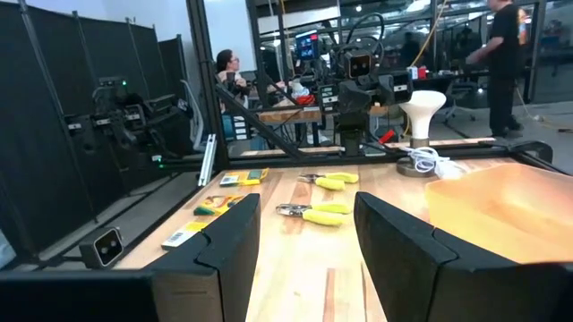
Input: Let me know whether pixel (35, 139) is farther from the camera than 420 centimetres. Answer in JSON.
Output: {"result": false}
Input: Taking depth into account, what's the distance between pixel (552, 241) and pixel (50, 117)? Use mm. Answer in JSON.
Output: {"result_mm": 2752}
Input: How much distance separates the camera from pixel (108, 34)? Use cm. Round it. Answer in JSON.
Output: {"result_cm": 274}
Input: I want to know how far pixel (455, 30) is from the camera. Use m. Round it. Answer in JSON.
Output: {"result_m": 3.86}
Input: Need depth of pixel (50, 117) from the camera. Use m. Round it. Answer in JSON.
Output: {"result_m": 2.13}
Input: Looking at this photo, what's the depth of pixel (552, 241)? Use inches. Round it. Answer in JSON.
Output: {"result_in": 15}
